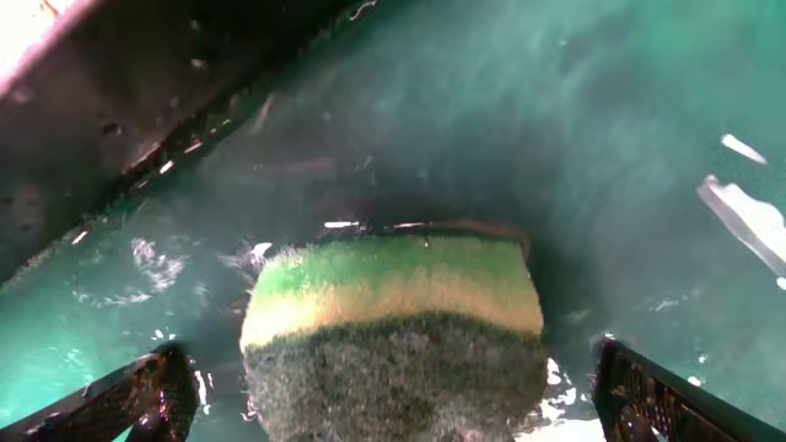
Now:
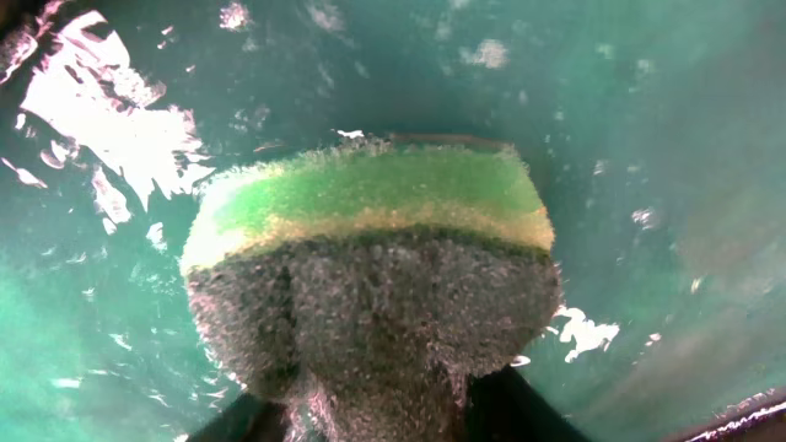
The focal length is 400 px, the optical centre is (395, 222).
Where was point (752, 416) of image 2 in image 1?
out of view
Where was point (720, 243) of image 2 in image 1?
[717, 343]
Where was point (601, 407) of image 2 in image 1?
out of view
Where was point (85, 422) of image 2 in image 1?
out of view
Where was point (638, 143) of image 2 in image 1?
[628, 255]
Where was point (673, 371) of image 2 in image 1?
out of view
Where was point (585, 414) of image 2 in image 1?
out of view
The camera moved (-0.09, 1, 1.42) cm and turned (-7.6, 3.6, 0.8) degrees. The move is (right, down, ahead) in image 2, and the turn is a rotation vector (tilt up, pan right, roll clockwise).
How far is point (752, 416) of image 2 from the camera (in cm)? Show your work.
Same point in image 1: out of view, so can't triangulate
Estimated depth ≈ 11.3 cm
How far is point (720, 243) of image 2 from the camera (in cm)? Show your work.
Same point in image 1: (717, 343)
Lens distortion: small
Without the rotation = (717, 343) rotated by (7.6, -3.6, -0.8) degrees = (670, 279)
Shift in x = 670 − 720 = -50 px
Pixels from centre = 670 − 395 = 275 px
Depth = (focal length × move right − pixels from centre × move ahead) ÷ shift = (400 × (-0.09) − 275 × 1.42) ÷ (-50) = (-36 − 390.5) ÷ (-50) = -426.5 ÷ (-50) = 8.5 cm
